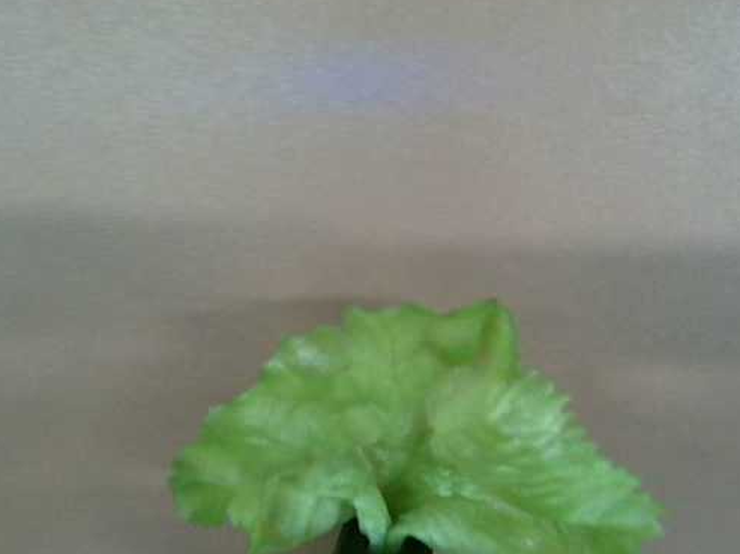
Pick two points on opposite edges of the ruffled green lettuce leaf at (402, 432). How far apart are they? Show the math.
Real span ≈ 9.6 cm
Edges: (215, 406), (610, 461)
Span in the image = √((610 − 215)² + (461 − 406)²) = 399 px
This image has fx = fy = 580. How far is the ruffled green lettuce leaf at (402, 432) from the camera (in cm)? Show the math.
Distance = focal length × real span / span in the image = 580 × 9.6 / 399 = 14.0 cm
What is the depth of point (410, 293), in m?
0.15
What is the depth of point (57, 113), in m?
0.14
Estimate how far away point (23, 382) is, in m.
0.16
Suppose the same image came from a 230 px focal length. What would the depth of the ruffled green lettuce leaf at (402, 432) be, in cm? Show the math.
Distance = focal length × real span / span in the image = 230 × 9.6 / 399 = 5.5 cm
